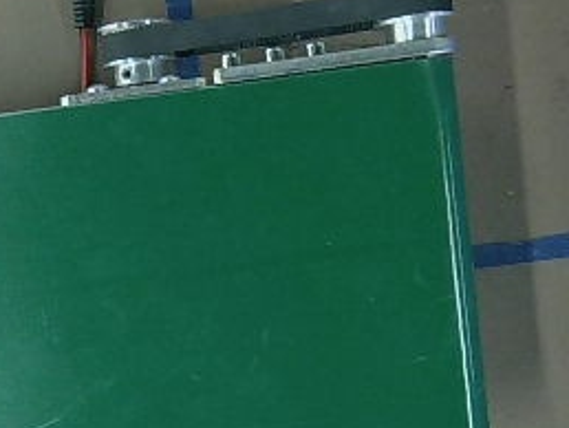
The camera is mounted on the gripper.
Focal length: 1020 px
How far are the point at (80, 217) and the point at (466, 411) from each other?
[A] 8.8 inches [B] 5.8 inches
B
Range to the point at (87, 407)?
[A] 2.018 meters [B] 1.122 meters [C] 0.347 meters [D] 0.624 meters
C
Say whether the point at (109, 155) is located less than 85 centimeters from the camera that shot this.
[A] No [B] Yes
B
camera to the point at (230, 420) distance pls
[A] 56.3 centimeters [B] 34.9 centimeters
B
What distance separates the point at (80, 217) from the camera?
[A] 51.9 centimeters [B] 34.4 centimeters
B
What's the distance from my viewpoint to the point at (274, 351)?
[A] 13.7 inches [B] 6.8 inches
A
